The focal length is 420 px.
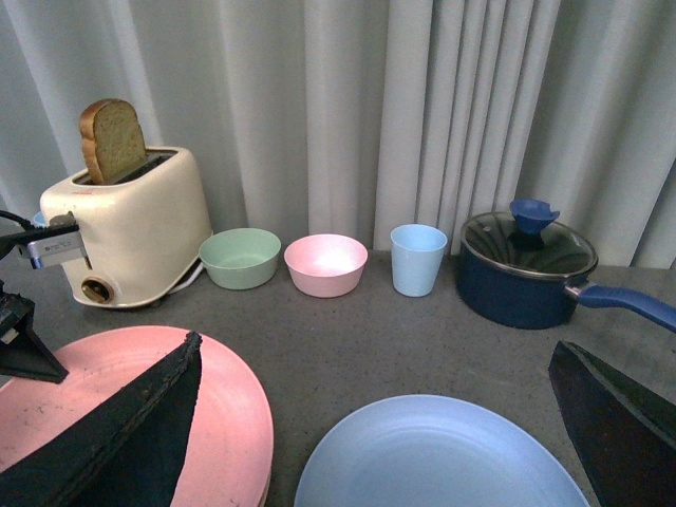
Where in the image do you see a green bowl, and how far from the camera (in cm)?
(240,257), 64.9 cm

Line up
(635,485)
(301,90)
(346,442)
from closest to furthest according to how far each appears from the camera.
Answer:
(635,485) → (346,442) → (301,90)

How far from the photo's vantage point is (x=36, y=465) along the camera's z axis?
6.2 cm

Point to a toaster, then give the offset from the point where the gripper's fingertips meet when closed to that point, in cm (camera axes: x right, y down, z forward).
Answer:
(121, 226), offset (-25.5, -5.9, 37.8)

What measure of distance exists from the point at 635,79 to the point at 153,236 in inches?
25.31

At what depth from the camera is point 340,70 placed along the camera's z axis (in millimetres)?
545

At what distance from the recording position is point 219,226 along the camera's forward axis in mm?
733

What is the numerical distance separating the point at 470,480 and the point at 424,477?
0.039 meters

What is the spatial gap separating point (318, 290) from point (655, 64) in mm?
512

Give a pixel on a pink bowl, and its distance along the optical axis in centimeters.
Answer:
(325, 263), 63.1 centimeters

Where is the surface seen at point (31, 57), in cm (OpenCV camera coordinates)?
(-42.1, -27.6, 57.2)

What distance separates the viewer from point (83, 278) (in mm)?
505

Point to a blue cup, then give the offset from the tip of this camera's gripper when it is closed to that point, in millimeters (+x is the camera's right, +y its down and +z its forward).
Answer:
[419, 259], offset (96, -22, 436)

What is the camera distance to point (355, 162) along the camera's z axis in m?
0.623

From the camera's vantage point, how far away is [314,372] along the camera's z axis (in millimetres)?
456

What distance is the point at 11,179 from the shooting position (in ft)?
2.305

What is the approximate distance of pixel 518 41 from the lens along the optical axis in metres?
0.497

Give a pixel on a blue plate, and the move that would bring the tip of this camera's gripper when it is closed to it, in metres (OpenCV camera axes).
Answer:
(444, 455), offset (0.085, 0.151, 0.268)

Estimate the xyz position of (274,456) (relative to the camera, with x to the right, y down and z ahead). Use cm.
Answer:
(-5.7, 17.6, 37.1)

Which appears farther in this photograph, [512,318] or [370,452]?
[512,318]

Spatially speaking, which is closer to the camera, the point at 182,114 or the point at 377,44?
the point at 377,44

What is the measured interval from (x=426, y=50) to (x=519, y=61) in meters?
0.114

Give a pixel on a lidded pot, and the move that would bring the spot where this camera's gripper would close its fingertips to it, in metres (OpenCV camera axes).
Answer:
(525,277), offset (0.206, -0.001, 0.380)
